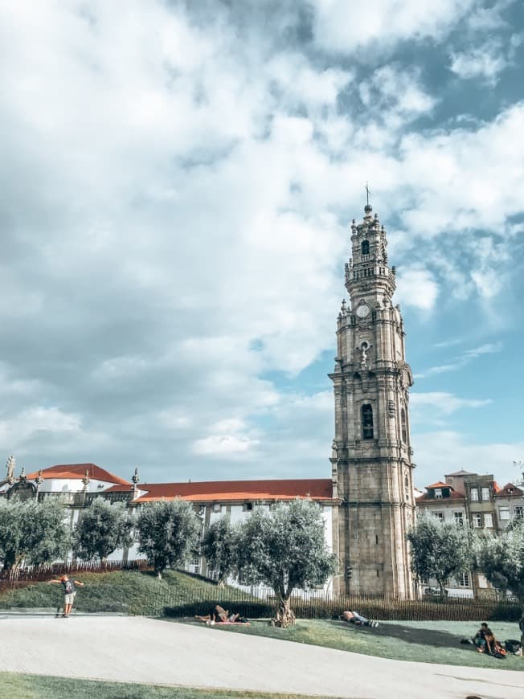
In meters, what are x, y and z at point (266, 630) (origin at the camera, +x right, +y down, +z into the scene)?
(0.22, 14.26, 27.23)

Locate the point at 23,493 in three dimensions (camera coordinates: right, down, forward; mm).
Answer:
(-29183, 17667, 65688)

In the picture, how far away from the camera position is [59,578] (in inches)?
1367

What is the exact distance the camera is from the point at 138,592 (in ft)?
113

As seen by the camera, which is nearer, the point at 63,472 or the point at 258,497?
the point at 258,497

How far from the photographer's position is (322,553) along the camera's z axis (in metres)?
33.3

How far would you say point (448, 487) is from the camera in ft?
216

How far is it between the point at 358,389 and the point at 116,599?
34.5 m

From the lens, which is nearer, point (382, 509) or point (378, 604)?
point (378, 604)

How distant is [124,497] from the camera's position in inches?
2491

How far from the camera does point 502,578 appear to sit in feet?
97.7

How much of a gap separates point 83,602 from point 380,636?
16.6 metres

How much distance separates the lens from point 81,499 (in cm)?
6328

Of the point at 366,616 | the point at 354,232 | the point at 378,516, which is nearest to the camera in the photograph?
the point at 366,616

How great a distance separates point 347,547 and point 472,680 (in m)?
35.4

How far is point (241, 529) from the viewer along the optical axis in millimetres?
36125

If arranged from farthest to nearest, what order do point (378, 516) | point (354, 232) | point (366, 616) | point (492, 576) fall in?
point (354, 232) → point (378, 516) → point (366, 616) → point (492, 576)

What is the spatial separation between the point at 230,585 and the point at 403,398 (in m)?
27.2

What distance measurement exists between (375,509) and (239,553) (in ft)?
75.0

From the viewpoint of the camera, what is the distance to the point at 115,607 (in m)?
30.8

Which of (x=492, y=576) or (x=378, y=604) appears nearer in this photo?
(x=492, y=576)

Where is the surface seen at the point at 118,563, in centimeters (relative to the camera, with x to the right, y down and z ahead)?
(-1394, 2081, 5212)

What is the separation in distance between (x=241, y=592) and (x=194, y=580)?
5.95 m
